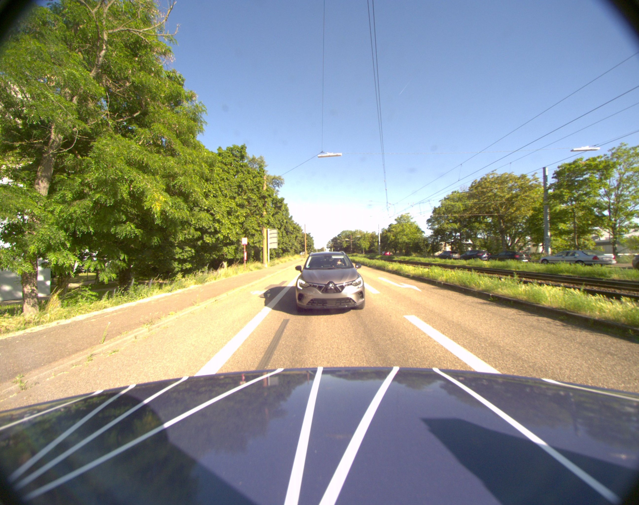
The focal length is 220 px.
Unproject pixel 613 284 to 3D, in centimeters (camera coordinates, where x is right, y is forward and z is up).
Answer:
(1231, 943, -125)

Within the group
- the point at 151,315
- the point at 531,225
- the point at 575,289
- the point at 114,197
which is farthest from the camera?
the point at 531,225

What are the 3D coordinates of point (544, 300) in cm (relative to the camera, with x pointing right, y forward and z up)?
(520, 522, -107)

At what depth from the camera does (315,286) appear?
5344 mm

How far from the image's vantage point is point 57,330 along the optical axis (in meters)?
5.26

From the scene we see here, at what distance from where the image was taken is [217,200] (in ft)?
43.6

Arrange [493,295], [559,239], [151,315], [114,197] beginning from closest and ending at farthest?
[114,197] → [151,315] → [493,295] → [559,239]

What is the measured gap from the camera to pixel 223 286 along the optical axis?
1194 centimetres

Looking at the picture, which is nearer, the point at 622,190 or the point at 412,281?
the point at 412,281

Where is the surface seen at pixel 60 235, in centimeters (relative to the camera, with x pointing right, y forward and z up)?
(-693, 597, 52)

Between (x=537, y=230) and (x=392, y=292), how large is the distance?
32.9 metres

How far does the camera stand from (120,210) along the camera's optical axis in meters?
6.81

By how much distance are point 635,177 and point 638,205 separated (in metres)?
3.75

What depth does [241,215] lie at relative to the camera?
45.2ft

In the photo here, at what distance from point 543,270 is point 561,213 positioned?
67.2 ft

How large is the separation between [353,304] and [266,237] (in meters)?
22.7

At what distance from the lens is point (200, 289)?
36.7 ft

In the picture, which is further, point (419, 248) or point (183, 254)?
point (419, 248)

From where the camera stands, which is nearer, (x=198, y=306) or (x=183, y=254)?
(x=198, y=306)

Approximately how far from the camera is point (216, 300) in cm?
818

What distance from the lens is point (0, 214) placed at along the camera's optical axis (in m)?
4.83

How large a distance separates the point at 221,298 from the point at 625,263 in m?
32.1

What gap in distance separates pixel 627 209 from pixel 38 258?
42.1m
